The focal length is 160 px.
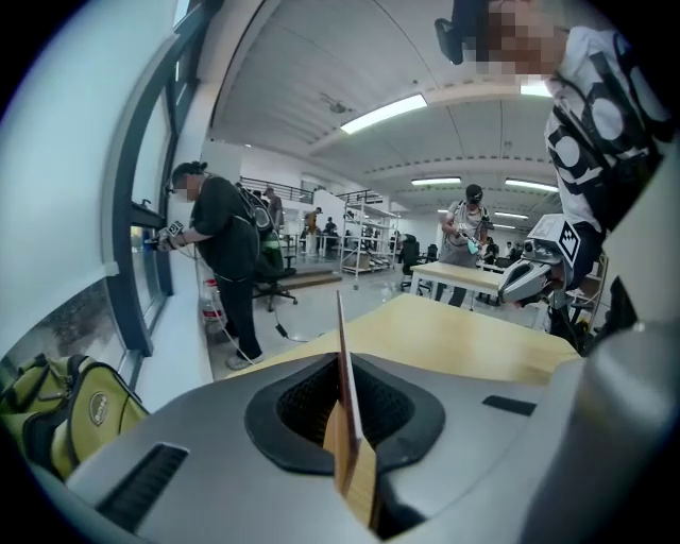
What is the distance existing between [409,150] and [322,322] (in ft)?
11.567

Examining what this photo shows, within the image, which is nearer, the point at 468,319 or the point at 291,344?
the point at 468,319

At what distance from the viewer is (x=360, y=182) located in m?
4.138

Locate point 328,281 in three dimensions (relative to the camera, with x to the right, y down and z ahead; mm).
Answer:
(-197, 81, 3182)

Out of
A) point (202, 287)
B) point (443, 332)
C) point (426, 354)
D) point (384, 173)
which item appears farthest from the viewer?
point (384, 173)

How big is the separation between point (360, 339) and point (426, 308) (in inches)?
11.20

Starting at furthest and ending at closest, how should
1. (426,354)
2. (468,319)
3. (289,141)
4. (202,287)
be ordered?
(289,141), (202,287), (468,319), (426,354)

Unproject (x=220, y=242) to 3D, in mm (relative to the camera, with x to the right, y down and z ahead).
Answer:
(-653, -190, 763)

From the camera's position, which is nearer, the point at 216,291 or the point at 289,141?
the point at 216,291

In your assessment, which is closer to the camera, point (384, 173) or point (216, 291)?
point (216, 291)

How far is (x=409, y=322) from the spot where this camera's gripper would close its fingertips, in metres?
0.300

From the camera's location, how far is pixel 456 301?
1724mm

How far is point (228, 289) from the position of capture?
0.861 m

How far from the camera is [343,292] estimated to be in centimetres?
270.5

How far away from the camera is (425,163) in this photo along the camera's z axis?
2921mm

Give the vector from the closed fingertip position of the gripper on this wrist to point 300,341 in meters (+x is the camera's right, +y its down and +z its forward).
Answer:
(-0.359, 0.536, 1.276)

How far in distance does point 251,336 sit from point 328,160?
149.42 inches

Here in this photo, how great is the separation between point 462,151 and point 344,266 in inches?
146.08

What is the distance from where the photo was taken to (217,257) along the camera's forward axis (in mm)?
780

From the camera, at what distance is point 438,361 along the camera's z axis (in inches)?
8.88

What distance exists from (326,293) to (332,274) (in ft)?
3.346

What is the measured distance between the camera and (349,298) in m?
2.495

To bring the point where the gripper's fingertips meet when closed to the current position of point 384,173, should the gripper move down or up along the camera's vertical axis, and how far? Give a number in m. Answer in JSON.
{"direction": "up", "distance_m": 2.760}

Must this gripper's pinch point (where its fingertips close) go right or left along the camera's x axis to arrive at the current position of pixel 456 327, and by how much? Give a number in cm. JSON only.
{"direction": "right", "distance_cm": 28.5}

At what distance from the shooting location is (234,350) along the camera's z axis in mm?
1100

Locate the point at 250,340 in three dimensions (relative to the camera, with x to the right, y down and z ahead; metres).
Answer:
(-0.621, 0.447, 1.006)

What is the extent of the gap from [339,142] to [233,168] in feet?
7.566
